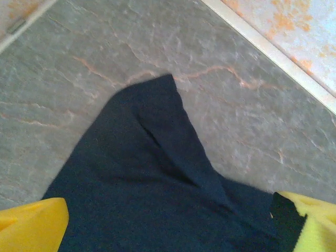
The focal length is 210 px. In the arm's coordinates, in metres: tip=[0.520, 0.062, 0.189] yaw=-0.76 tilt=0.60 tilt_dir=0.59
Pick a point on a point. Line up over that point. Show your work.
Point: at (147, 174)
Spot straight below the gripper: (149, 172)
Error right in the picture ≈ -0.002 m
Error up in the picture ≈ -0.002 m
Picture right, in the arm's axes = (cos(yaw), sin(yaw)) = (cos(-0.76), sin(-0.76)) = (0.725, -0.689)
Picture up, in the arm's axes = (-sin(yaw), cos(yaw)) = (0.689, 0.725)
Move = error right × picture right + error up × picture up = -0.002 × (0.725, -0.689) + (-0.002) × (0.689, 0.725) = (-0.003, 0.000) m
Target = tip + move = (0.520, 0.062) + (-0.003, 0.000) = (0.517, 0.062) m
Distance to move = √((-0.003)² + 0.000²) = 0.003 m
Lined up already (within 0.02 m)? 0.003 < 0.02, so yes
